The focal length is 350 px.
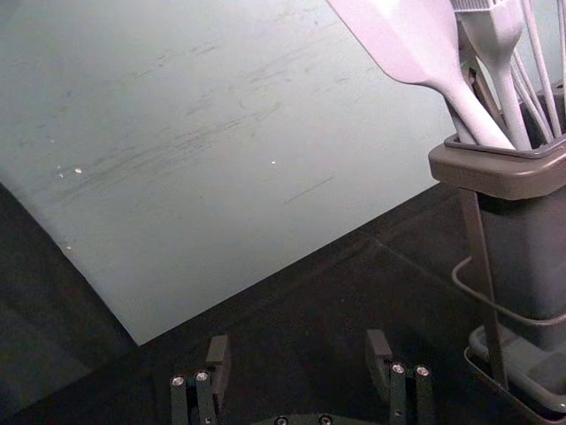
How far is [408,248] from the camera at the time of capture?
1.283 feet

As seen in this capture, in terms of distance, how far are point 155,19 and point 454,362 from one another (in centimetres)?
62.1

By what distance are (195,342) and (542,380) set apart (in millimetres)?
333

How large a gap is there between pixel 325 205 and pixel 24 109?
0.569 meters

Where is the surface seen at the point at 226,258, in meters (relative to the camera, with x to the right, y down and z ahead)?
(-0.120, 0.108, 0.727)

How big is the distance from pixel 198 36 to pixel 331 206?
0.424 m

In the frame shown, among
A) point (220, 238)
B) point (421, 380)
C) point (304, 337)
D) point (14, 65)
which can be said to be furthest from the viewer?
point (220, 238)

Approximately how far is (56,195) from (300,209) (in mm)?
455

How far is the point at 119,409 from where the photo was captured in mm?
357

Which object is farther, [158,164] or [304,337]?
[158,164]

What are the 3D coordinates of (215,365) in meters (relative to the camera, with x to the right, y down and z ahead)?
(-0.030, 0.070, 0.153)

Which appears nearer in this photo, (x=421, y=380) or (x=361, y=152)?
(x=421, y=380)

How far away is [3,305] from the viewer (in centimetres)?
52.7

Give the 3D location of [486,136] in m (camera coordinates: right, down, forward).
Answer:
(0.093, -0.032, 0.158)

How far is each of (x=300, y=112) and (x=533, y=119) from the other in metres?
0.541

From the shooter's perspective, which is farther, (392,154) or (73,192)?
(392,154)

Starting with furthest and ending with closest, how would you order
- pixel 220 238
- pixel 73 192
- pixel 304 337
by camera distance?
pixel 220 238
pixel 73 192
pixel 304 337

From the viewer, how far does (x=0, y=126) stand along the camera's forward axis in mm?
540

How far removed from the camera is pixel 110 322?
64.9 centimetres

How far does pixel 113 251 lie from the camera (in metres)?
0.649

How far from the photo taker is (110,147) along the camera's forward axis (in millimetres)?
598

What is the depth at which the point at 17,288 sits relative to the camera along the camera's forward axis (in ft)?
1.768

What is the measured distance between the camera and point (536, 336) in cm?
18.1
